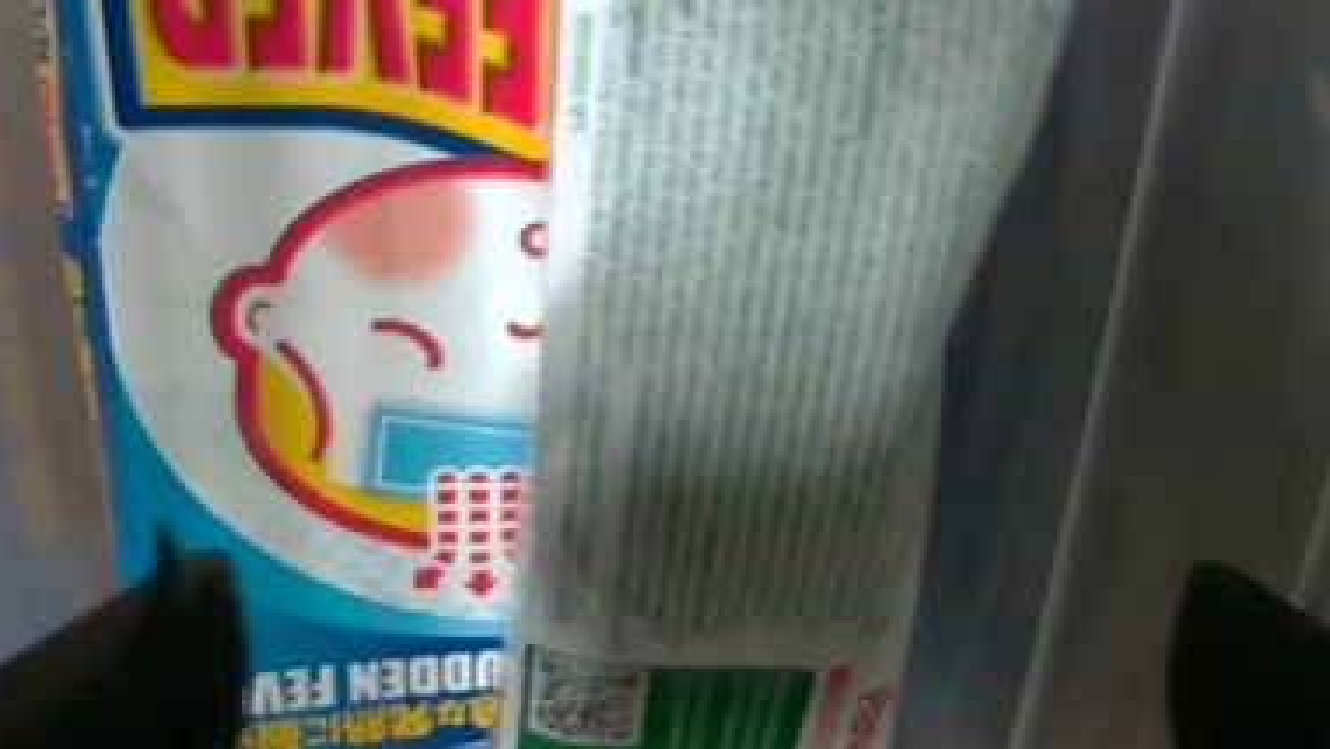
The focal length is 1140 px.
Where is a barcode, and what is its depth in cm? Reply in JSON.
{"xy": [589, 698], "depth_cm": 13.8}
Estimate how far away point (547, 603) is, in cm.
13.6
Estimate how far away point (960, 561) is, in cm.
21.1
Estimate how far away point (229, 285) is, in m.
0.138
